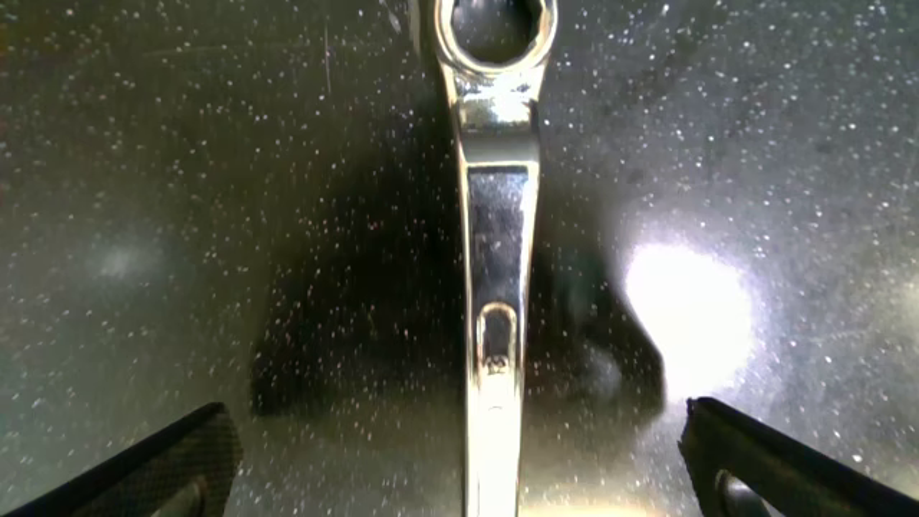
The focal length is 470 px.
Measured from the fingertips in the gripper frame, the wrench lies 7 mm right, 64 mm up and 23 mm forward.
